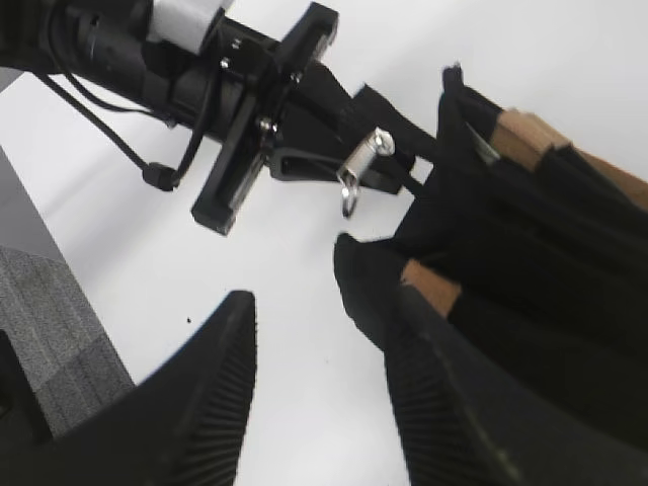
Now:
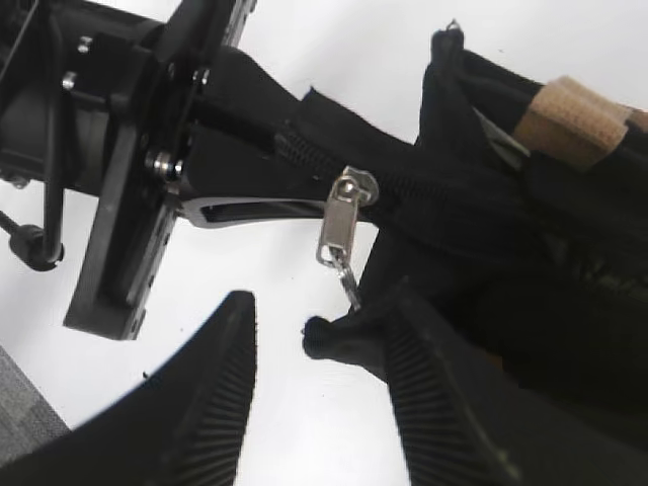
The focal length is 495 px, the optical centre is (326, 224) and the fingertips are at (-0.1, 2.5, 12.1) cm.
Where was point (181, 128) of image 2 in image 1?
[279, 105]
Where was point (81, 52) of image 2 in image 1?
[233, 48]
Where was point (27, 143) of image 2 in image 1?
[189, 97]
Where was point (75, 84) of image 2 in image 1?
[228, 65]
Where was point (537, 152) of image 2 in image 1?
[503, 156]
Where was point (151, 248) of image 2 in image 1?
[246, 178]
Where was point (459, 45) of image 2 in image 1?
[459, 78]
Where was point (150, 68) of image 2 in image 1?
[271, 64]
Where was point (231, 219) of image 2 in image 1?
[296, 175]
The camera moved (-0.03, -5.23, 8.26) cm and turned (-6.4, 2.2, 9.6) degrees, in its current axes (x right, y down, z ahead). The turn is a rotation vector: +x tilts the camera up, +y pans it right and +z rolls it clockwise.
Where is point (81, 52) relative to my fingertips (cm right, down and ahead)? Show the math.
In image 1: (233, 48)
Lens distortion: small
Corrected for the turn = (233, 48) rotated by (6.4, -2.2, -9.6) degrees = (174, 2)
Shift in x = 174 - 81 = 93 px
Pixels from centre = 174 - 326 = -152 px
Depth = (focal length * move right - pixels from centre * move ahead) / shift = (495 * (-0.03) - (-152) * 8.26) / 93 = (-14.85 - (-1255.52)) / 93 = 1240.67 / 93 = 13.3 cm
Right of the camera = (x - centre x) * depth / focal length = (81 - 326) * 13.3 / 495 = -6.6 cm
Down from the camera = (y - centre y) * depth / focal length = (52 - 224) * 13.3 / 495 = -4.6 cm
From the fingertips = (right, down, depth) - fingertips = (-6.6, -4.6, 13.3) - (-0.1, 2.5, 12.1) = (-6.5, -7.1, 1.2) cm
Would the fingertips close on that exact spot? no
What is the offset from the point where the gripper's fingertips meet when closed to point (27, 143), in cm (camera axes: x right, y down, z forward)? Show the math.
In image 1: (189, 97)
Lens distortion: small
Corrected for the turn = (189, 97) rotated by (6.4, -2.2, -9.6) degrees = (138, 62)
Shift in x = 138 - 27 = 111 px
Pixels from centre = 138 - 326 = -188 px
Depth = (focal length * move right - pixels from centre * move ahead) / shift = (495 * (-0.03) - (-188) * 8.26) / 111 = (-14.85 - (-1552.88)) / 111 = 1538.03 / 111 = 13.9 cm
Right of the camera = (x - centre x) * depth / focal length = (27 - 326) * 13.9 / 495 = -8.4 cm
Down from the camera = (y - centre y) * depth / focal length = (143 - 224) * 13.9 / 495 = -2.3 cm
From the fingertips = (right, down, depth) - fingertips = (-8.4, -2.3, 13.9) - (-0.1, 2.5, 12.1) = (-8.3, -4.8, 1.8) cm
Would the fingertips close on that exact spot? no
